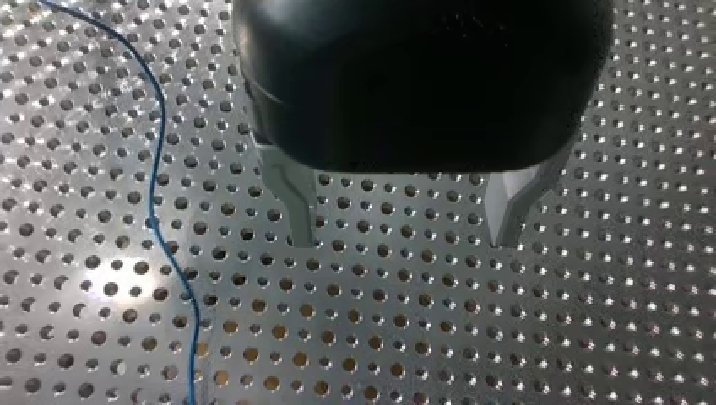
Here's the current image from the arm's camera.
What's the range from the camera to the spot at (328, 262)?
The range from the camera to the spot at (328, 262) is 31.4 cm.

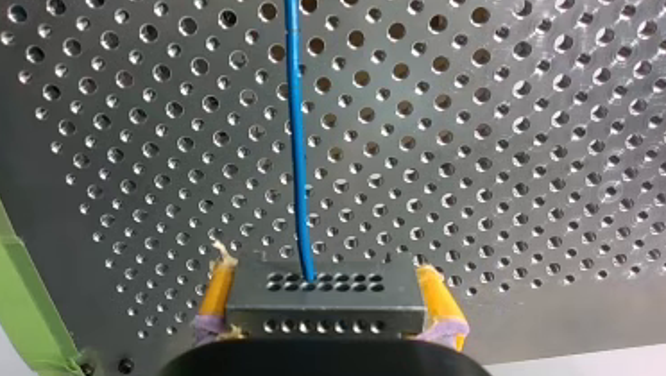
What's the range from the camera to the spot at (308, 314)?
The range from the camera to the spot at (308, 314) is 11.2 cm.

